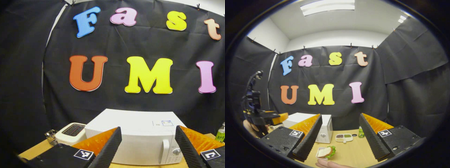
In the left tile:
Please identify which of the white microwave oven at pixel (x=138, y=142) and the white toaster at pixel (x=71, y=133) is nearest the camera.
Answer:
white microwave oven
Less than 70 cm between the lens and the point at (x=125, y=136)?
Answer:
yes
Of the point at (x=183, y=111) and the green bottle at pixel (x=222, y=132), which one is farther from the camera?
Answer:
point at (x=183, y=111)
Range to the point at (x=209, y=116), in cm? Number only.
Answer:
60.7
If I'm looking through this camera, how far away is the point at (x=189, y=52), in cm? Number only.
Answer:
68.6
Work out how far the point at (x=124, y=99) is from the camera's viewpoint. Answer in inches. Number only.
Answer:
31.7
